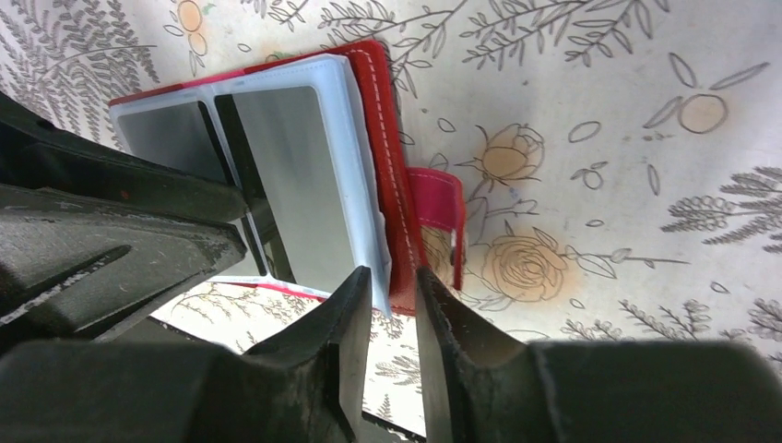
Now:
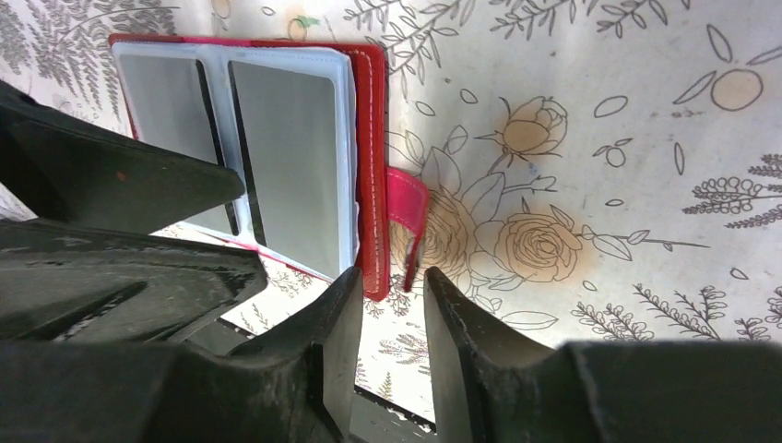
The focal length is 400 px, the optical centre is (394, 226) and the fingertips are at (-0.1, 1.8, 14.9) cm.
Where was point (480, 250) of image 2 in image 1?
[468, 273]
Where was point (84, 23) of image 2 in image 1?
[62, 63]
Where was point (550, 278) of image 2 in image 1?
[538, 297]
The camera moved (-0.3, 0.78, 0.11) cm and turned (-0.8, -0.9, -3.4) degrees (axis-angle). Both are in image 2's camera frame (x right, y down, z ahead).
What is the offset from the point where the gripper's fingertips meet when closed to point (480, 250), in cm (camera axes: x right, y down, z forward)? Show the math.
In image 1: (468, 273)
Lens distortion: small
Without the rotation = (468, 273) rotated by (0.8, 0.9, 3.4) degrees = (472, 272)
Parallax in y = 272 - 250 = 22 px
Pixels from centre = 272 - 226 = 46 px
Depth = (focal length · move down - pixels from centre · move ahead) / parallax = (400 · 0.78 - 46 · 0.11) / 22 = (312 - 5.06) / 22 = 306.94 / 22 = 14.0 cm
Right of the camera = (x - centre x) · depth / focal length = (480 - 394) · 14.0 / 400 = 3.0 cm
Down from the camera = (y - centre y) · depth / focal length = (250 - 226) · 14.0 / 400 = 0.8 cm
From the fingertips = (right, down, depth) - fingertips = (3.0, 0.8, 14.0) - (-0.1, 1.8, 14.9) = (3.1, -1.0, -0.9) cm
Between the fingers? maybe
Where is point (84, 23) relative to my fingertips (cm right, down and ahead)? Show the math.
In image 1: (62, 63)
Lens distortion: small
Without the rotation = (62, 63) rotated by (0.8, 0.9, 3.4) degrees = (81, 39)
Parallax in y = 39 - 23 = 16 px
Pixels from centre = 39 - 226 = -187 px
Depth = (focal length · move down - pixels from centre · move ahead) / parallax = (400 · 0.78 - (-187) · 0.11) / 16 = (312 - (-20.57)) / 16 = 332.57 / 16 = 20.8 cm
Right of the camera ≈ -16.4 cm
Down from the camera ≈ -10.7 cm
From the fingertips = (right, down, depth) - fingertips = (-16.4, -10.7, 20.8) - (-0.1, 1.8, 14.9) = (-16.3, -12.5, 5.9) cm
Between the fingers? no
